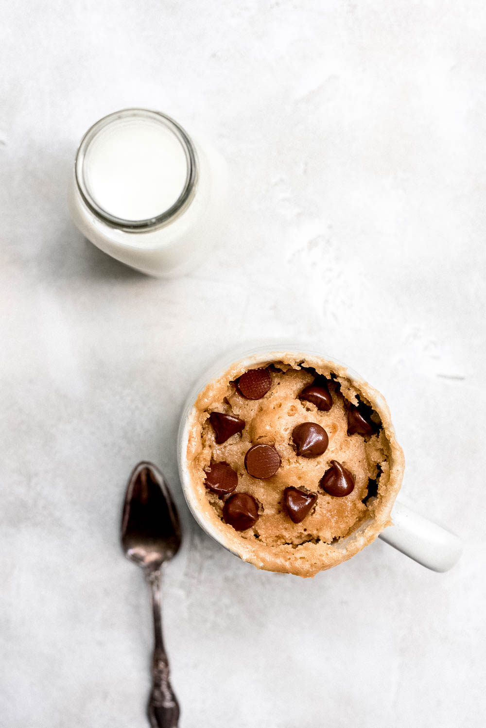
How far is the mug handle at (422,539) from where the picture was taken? 31.6 centimeters.
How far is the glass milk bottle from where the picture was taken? 32.2 centimeters.
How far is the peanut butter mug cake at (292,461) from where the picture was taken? 31.1 centimeters.
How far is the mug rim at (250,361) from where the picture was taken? 30.9 centimeters.
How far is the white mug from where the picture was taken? 31.5 centimeters.
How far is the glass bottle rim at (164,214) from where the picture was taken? 30.3 centimeters.
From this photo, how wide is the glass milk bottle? 6.8 centimeters.
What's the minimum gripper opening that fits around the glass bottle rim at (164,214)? 4.6 centimeters.
